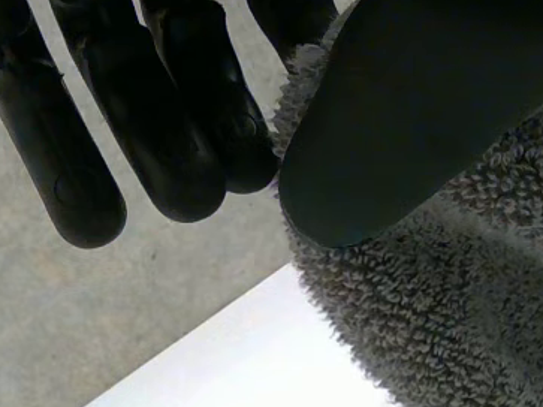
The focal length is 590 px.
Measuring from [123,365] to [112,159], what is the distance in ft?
0.783

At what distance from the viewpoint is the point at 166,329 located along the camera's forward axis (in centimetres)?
68.5

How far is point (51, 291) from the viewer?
0.643 metres

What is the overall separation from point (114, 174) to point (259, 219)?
0.180m

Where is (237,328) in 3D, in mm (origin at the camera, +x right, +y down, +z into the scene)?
(-36, 132, 612)

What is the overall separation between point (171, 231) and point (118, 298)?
0.098 meters

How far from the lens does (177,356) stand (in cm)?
63.6

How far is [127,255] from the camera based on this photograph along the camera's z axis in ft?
2.195

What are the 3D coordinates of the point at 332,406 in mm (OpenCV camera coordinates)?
(41, 136, 390)

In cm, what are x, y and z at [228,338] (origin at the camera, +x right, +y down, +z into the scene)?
(-4.5, 14.0, 59.9)

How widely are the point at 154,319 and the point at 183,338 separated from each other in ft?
0.134

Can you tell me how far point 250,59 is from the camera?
707 mm

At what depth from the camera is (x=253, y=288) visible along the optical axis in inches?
28.22

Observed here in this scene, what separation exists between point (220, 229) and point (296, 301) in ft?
0.509

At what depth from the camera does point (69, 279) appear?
64.9cm

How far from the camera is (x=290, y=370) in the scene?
46.6 centimetres

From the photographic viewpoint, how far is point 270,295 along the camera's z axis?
0.649 meters

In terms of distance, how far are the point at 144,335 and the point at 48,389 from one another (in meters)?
0.121
